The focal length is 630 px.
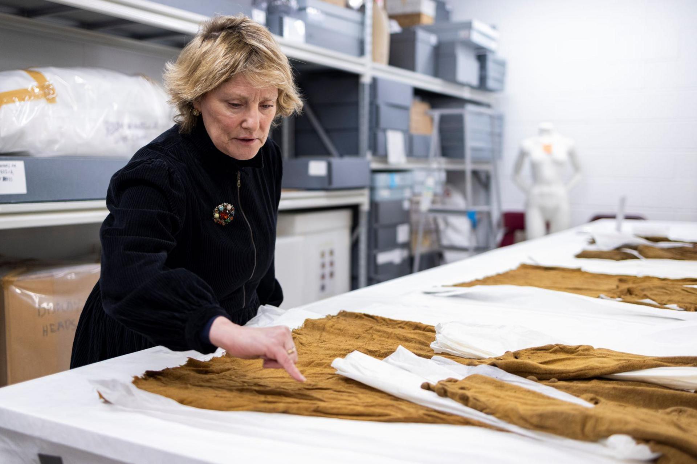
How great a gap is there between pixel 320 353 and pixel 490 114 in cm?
377

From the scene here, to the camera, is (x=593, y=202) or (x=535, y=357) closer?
(x=535, y=357)

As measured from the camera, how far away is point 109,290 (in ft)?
2.73

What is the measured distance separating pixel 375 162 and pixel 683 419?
9.94 feet

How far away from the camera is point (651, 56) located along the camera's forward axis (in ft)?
15.6

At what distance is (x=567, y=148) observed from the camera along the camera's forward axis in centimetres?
438

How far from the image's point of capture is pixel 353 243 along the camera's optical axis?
12.0 feet

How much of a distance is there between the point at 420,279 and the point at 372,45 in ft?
7.14

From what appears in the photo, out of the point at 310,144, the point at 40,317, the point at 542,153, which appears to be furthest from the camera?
the point at 542,153

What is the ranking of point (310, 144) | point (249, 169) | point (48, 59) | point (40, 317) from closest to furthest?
point (249, 169) < point (40, 317) < point (48, 59) < point (310, 144)

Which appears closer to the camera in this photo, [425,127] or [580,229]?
[580,229]

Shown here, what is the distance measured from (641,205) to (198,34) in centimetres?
453

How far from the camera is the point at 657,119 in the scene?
4766 mm

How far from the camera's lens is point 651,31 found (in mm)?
4738

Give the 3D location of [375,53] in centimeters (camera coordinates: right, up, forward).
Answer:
(16, 101, 360)

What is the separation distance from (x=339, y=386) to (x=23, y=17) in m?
1.94

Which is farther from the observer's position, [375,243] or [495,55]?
[495,55]

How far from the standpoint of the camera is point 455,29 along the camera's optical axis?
4.21 metres

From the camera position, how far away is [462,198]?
4.99 metres

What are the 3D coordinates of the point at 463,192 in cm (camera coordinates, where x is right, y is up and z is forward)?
(95, 32, 523)

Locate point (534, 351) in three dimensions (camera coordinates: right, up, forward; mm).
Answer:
(281, -181, 953)

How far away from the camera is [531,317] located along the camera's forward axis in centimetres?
129

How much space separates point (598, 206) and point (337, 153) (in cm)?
250
